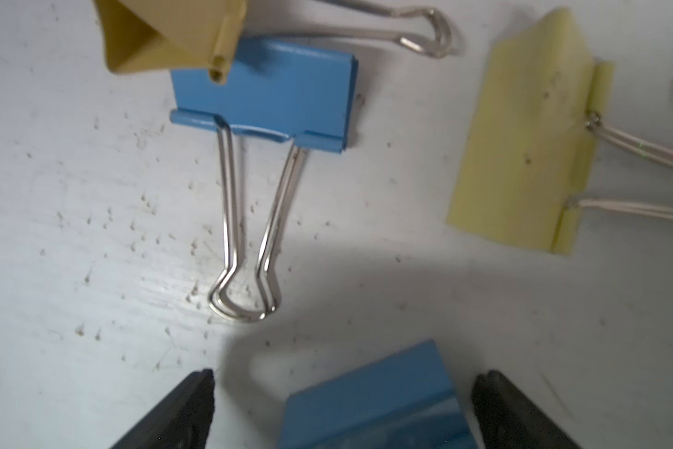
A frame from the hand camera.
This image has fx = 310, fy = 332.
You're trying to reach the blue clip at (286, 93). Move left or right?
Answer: Hmm, left.
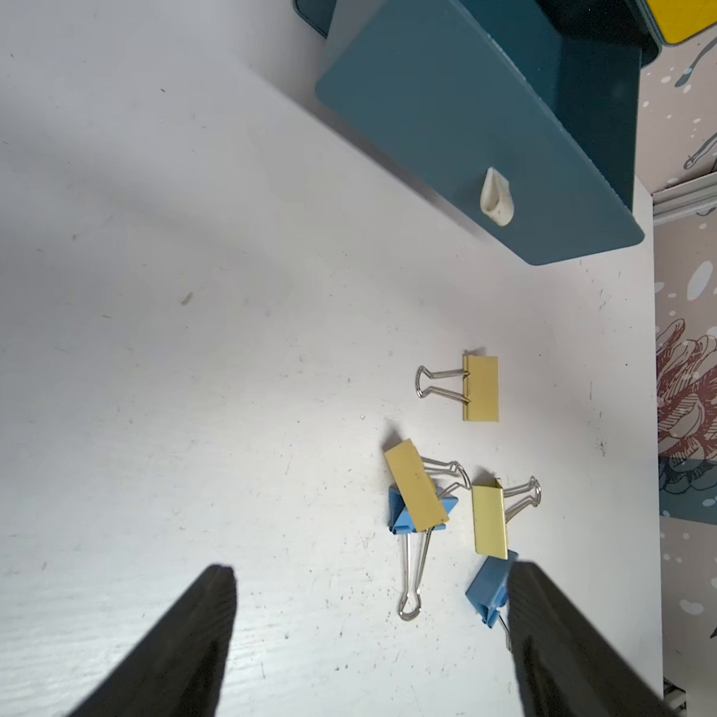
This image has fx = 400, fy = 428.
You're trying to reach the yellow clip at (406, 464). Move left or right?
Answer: Hmm, right.
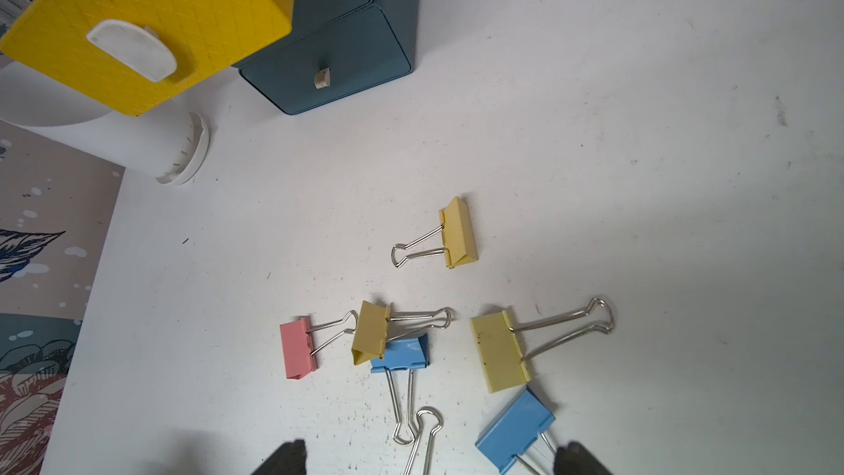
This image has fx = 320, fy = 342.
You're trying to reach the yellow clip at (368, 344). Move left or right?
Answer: Hmm, left.
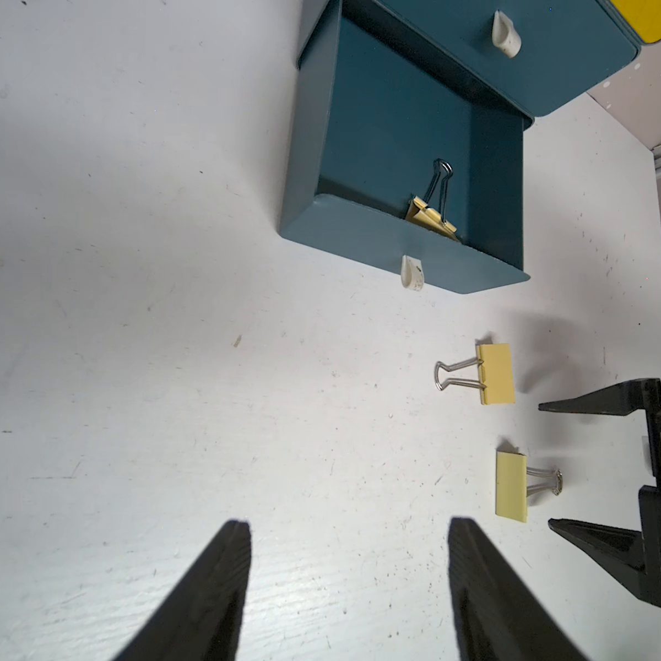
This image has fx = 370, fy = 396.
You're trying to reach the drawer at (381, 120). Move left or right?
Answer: Hmm, right.
